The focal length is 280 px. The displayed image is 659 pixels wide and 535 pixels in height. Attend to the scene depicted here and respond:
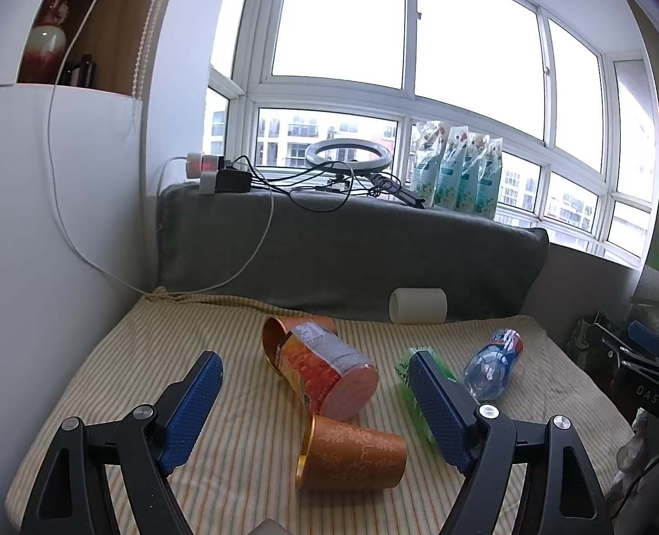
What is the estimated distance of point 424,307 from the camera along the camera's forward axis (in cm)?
49.3

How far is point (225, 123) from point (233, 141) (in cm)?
9.0

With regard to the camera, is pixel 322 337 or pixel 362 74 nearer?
pixel 322 337

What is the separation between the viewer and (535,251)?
520 millimetres

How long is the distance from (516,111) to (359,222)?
1400 mm

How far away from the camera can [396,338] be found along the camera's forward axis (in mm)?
449

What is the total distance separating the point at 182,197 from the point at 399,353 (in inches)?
18.54

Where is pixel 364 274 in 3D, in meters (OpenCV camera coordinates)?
(0.064, 0.013, 0.521)

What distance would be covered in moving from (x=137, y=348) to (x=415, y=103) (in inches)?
52.90

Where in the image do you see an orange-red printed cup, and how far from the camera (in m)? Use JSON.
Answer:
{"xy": [321, 368], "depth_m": 0.260}

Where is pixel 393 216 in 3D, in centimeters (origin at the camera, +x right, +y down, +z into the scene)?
(11.5, -9.3, 49.6)

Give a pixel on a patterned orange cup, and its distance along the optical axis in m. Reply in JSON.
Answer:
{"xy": [351, 454], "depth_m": 0.183}

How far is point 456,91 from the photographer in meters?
1.097

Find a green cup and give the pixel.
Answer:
[404,369]

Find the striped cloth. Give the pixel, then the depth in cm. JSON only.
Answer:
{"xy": [230, 432], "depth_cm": 24.3}

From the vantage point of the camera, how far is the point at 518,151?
3.816 ft

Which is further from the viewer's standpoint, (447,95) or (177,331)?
(447,95)

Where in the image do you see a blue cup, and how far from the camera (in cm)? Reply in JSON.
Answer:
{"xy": [493, 364], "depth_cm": 30.0}

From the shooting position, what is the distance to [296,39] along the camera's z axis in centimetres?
97.8

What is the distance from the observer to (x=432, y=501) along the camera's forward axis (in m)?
0.183

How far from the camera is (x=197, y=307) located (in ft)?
1.509

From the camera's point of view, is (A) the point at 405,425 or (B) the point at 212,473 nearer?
(B) the point at 212,473
